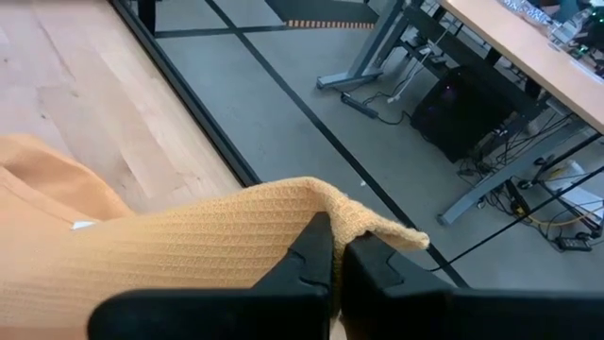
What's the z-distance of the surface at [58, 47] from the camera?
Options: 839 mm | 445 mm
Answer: 445 mm
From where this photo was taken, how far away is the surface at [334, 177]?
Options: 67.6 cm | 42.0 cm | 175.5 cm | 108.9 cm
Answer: 175.5 cm
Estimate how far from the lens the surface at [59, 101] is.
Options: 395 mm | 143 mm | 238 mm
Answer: 395 mm
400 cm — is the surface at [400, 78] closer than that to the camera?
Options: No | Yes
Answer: Yes
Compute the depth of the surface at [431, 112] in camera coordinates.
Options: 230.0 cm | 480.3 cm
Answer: 230.0 cm
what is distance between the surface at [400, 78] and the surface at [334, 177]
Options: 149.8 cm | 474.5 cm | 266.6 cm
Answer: 149.8 cm
